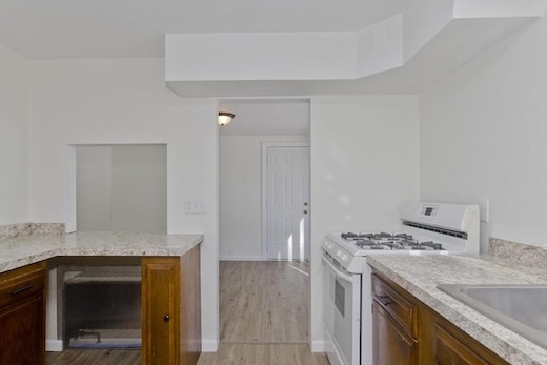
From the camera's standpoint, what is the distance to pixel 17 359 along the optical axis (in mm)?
1637

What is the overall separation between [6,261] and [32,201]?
126cm

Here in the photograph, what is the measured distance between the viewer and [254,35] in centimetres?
230

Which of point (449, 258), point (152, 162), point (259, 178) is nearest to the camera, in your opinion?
point (449, 258)

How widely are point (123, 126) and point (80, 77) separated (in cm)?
54

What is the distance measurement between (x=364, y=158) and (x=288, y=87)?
82 centimetres

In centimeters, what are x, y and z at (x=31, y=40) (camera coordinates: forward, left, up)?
(233, 171, 100)

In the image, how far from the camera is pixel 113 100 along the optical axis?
8.77 ft

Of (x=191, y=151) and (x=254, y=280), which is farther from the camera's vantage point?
(x=254, y=280)

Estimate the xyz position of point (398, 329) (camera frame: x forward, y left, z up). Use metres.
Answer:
(1.50, -0.55, -0.65)

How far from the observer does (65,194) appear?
2635 millimetres

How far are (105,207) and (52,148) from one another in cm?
209

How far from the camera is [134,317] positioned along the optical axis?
2.69 m

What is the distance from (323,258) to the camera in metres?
2.57

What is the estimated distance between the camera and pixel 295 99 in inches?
108

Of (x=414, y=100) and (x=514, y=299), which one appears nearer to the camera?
(x=514, y=299)

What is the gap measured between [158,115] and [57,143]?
0.85 m

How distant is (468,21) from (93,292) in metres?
3.05

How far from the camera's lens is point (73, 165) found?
274 centimetres

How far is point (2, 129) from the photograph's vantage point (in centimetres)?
235

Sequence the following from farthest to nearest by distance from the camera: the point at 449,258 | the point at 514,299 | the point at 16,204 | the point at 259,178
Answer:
1. the point at 259,178
2. the point at 16,204
3. the point at 449,258
4. the point at 514,299

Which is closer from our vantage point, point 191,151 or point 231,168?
point 191,151

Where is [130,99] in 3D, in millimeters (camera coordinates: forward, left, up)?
(2682, 1150, 669)
